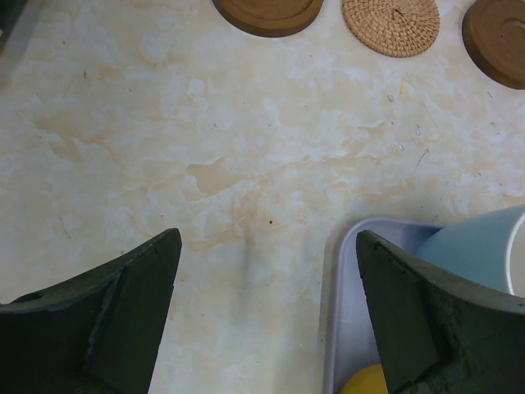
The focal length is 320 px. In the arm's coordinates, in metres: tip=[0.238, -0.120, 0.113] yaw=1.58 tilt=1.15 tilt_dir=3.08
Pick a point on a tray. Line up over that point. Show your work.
Tray: pixel (350, 350)
Spot straight below the gripper: (250, 258)
Error right in the picture ~ 0.075 m
Error up in the picture ~ -0.068 m
Picture right, in the arm's axes = (cos(yaw), sin(yaw)) = (cos(1.58), sin(1.58)) = (-0.009, 1.000)
Picture up, in the arm's axes = (-sin(yaw), cos(yaw)) = (-1.000, -0.009)
Move = error right * picture right + error up * picture up = 0.075 * (-0.009, 1.000) + (-0.068) * (-1.000, -0.009) = (0.067, 0.076) m
New position = tip + move = (0.238, -0.120) + (0.067, 0.076) = (0.305, -0.044) m
Length of the move = sqrt(0.067**2 + 0.076**2) = 0.101 m
Already lined up (within 0.02 m)? 0.101 >= 0.02, so no
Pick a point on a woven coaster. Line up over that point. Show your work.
Woven coaster: pixel (396, 28)
Spot straight below the gripper: (250, 258)
Error right in the picture ~ 0.135 m
Error up in the picture ~ 0.217 m
Picture right, in the arm's axes = (cos(yaw), sin(yaw)) = (cos(1.58), sin(1.58)) = (-0.009, 1.000)
Picture up, in the arm's axes = (-sin(yaw), cos(yaw)) = (-1.000, -0.009)
Move = error right * picture right + error up * picture up = 0.135 * (-0.009, 1.000) + 0.217 * (-1.000, -0.009) = (-0.218, 0.133) m
New position = tip + move = (0.238, -0.120) + (-0.218, 0.133) = (0.020, 0.013) m
Length of the move = sqrt((-0.218)**2 + 0.133**2) = 0.255 m
Already lined up (within 0.02 m)? 0.255 >= 0.02, so no
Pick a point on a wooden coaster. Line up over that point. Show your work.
Wooden coaster: pixel (265, 18)
Spot straight below the gripper: (250, 258)
Error right in the picture ~ 0.008 m
Error up in the picture ~ 0.208 m
Picture right, in the arm's axes = (cos(yaw), sin(yaw)) = (cos(1.58), sin(1.58)) = (-0.009, 1.000)
Picture up, in the arm's axes = (-sin(yaw), cos(yaw)) = (-1.000, -0.009)
Move = error right * picture right + error up * picture up = 0.008 * (-0.009, 1.000) + 0.208 * (-1.000, -0.009) = (-0.208, 0.006) m
New position = tip + move = (0.238, -0.120) + (-0.208, 0.006) = (0.030, -0.114) m
Length of the move = sqrt((-0.208)**2 + 0.006**2) = 0.208 m
Already lined up (within 0.02 m)? 0.208 >= 0.02, so no
